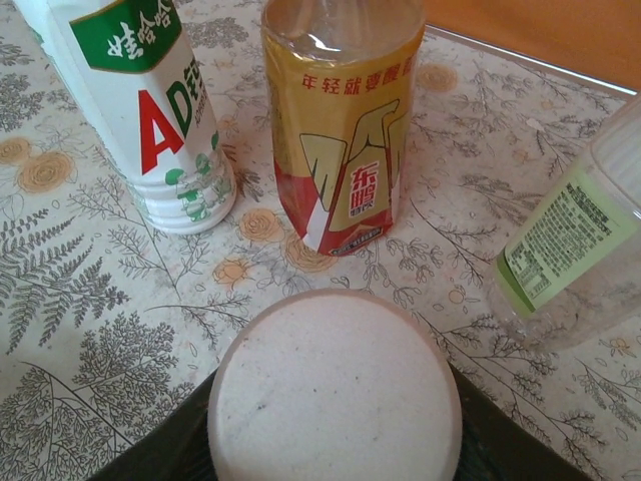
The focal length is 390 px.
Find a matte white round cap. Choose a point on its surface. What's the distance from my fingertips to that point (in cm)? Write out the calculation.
Where the fingertips would meet: at (330, 374), depth ≈ 9.6 cm
Matte white round cap: at (337, 391), depth ≈ 7.5 cm
Forward = object depth - fingertip depth = 7.5 - 9.6 = -2.1 cm
Right of the fingertips ≈ 0.1 cm
Down from the fingertips ≈ -0.4 cm
Distance = √(forward² + right² + down²) = √((-2.1)² + 0.1² + (-0.4)²) = 2.1 cm
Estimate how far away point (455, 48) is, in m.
0.368
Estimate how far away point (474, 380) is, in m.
0.076
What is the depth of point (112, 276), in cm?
24.9
